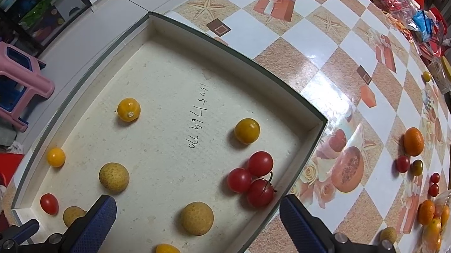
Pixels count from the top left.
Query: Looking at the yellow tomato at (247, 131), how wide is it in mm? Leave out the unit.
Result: 21
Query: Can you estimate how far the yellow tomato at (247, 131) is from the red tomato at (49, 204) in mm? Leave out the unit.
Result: 215
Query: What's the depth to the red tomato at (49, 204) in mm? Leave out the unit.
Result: 159
